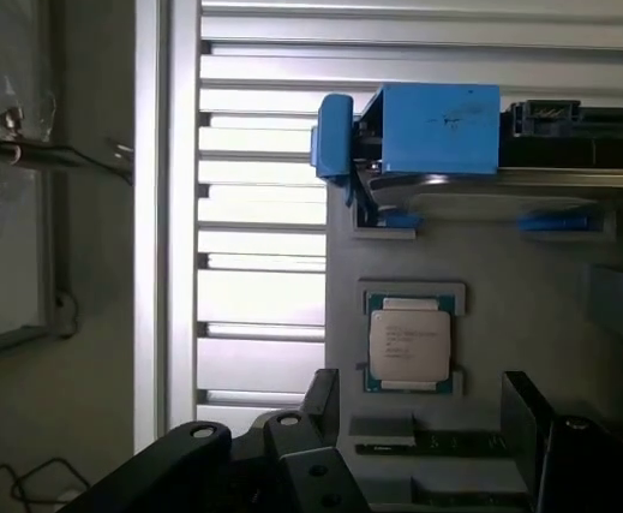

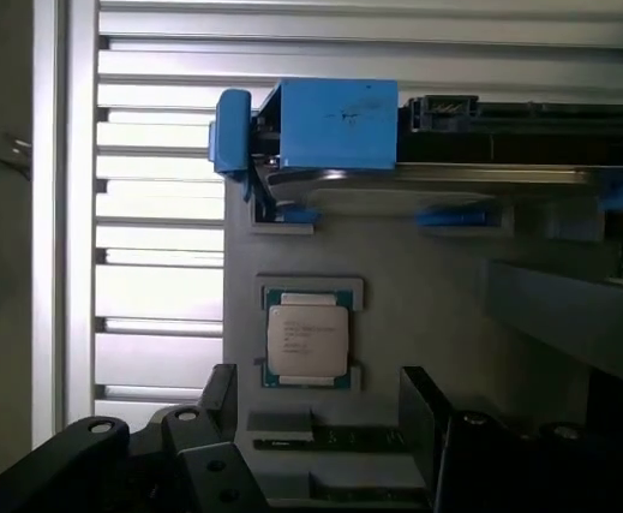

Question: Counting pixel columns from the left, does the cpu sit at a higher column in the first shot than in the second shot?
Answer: yes

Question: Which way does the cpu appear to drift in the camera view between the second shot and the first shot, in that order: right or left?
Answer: right

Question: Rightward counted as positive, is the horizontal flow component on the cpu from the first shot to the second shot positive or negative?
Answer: negative

